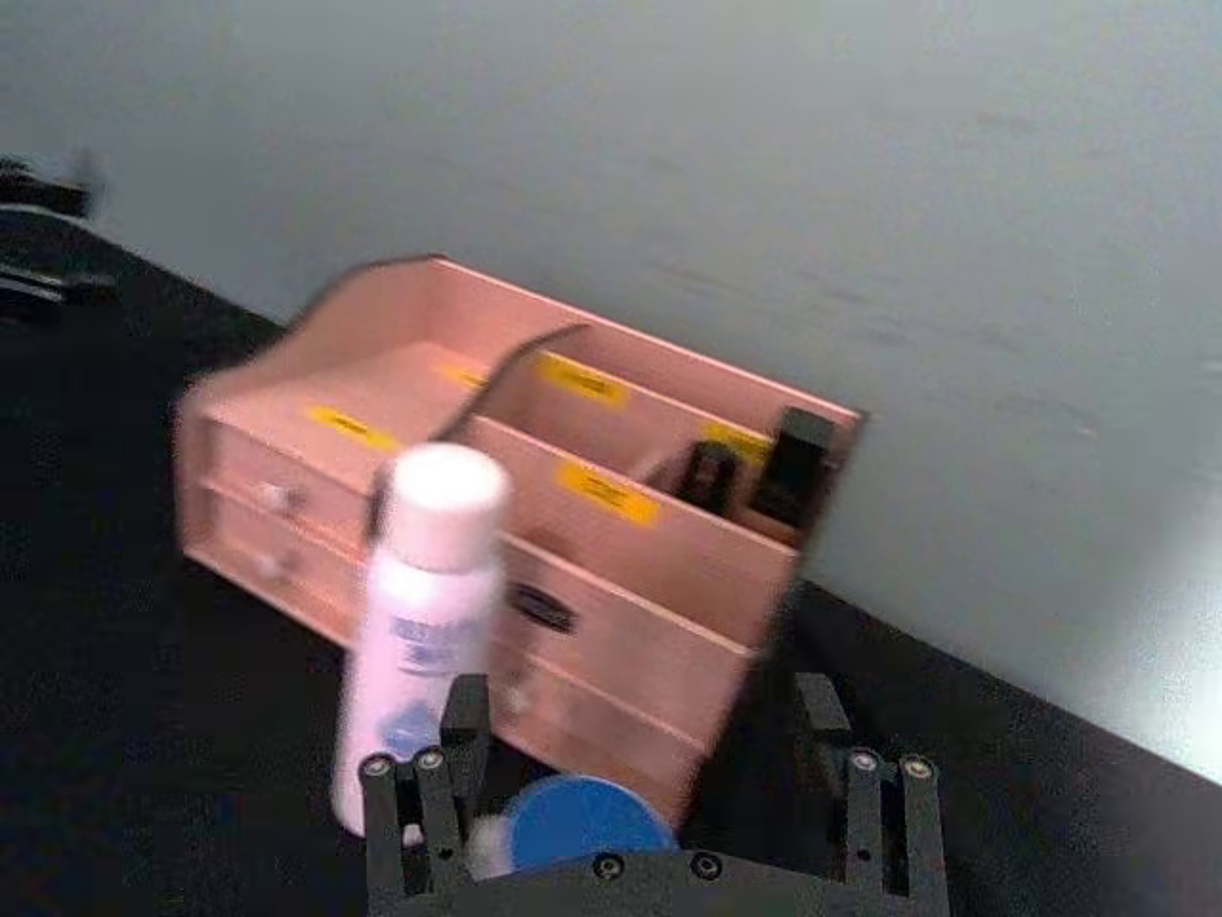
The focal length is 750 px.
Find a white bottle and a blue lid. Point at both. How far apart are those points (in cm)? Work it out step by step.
White bottle: pixel (434, 581), depth: about 22.0 cm
Blue lid: pixel (566, 816), depth: about 23.2 cm
Difference across the image: about 8.4 cm
Depth difference = 23.2 - 22.0 = 1.2 cm
Distance = sqrt(difference across the image^2 + depth difference^2) = sqrt(8.4^2 + 1.2^2) = 8.5 cm
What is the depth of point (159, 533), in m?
0.39
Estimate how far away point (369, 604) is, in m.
0.23
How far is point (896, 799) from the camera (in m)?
0.13
